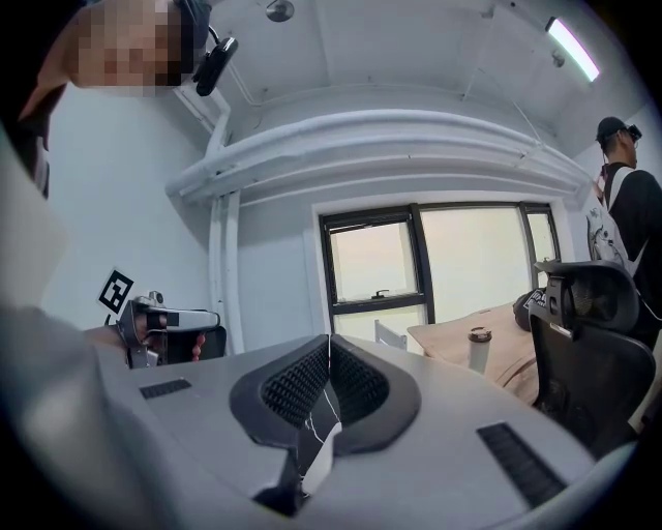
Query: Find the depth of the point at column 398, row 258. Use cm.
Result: ~145.9 centimeters
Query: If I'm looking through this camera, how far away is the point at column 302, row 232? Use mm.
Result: ~1237 millimeters
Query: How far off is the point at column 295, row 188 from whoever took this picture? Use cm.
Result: ~127.8 centimeters
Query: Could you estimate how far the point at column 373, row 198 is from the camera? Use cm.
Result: ~122.4 centimeters
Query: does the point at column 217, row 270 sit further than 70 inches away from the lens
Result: No
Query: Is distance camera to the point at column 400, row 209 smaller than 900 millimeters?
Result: No
